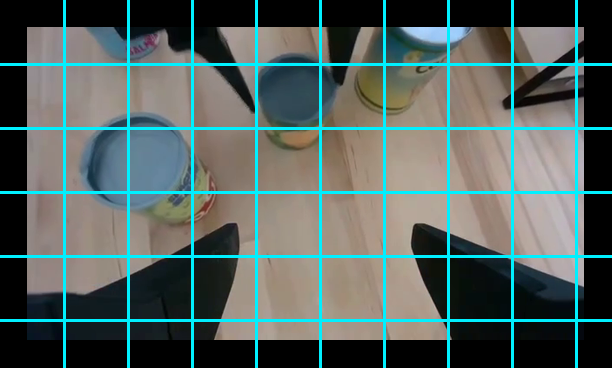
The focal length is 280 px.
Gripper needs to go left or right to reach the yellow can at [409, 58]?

right

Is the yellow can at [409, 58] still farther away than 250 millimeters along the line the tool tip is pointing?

no

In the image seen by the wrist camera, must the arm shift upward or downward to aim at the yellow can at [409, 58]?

up

